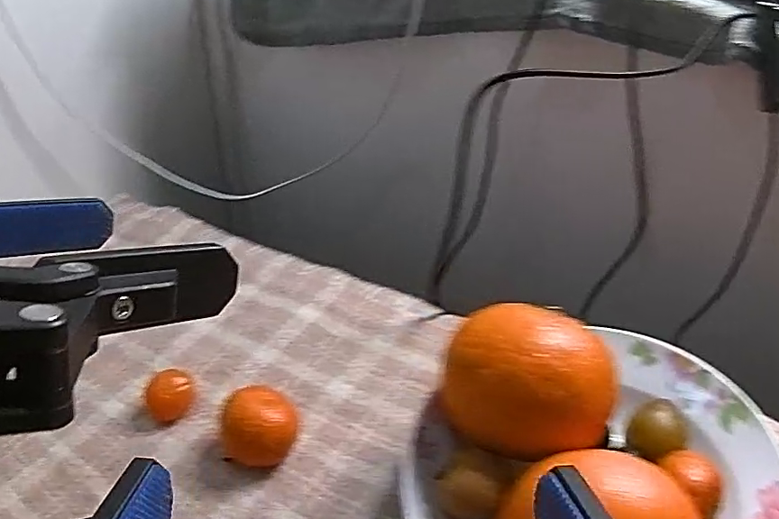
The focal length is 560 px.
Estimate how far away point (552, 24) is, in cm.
30.5
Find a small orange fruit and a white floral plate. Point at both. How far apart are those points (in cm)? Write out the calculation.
Small orange fruit: pixel (256, 423), depth ≈ 23.3 cm
White floral plate: pixel (732, 435), depth ≈ 21.2 cm
Difference in the image plane ≈ 22.0 cm
Depth difference = 23.3 - 21.2 = 2.1 cm
Straight-line distance = √(difference in the image plane² + depth difference²) = √(22.0² + 2.1²) = 22.1 cm
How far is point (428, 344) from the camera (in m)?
0.309
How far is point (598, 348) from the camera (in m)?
0.190
